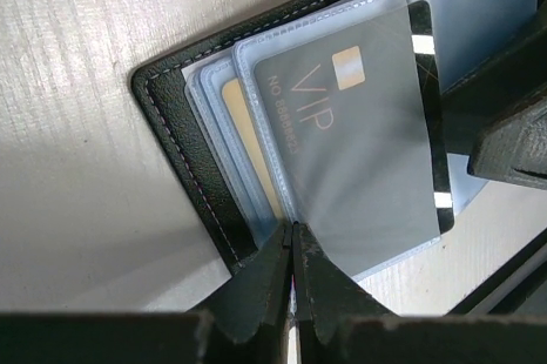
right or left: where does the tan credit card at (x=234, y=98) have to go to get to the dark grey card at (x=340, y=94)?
Right.
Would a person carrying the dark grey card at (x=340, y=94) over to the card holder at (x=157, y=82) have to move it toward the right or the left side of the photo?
Left.
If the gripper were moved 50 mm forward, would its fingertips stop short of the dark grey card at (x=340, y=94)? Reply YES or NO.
NO.
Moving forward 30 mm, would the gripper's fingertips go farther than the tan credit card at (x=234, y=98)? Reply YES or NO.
YES.
